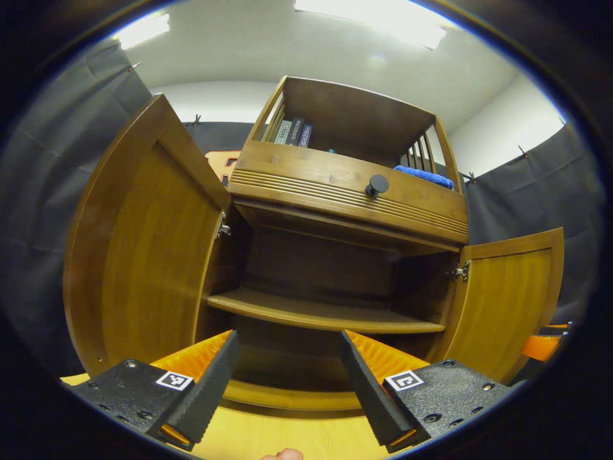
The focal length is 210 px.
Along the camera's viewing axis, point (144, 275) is 158 millimetres out.
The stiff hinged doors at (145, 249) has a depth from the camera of 158 millimetres.
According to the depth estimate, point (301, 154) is 408 millimetres from the camera.
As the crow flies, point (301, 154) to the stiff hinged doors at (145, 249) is 355 millimetres.
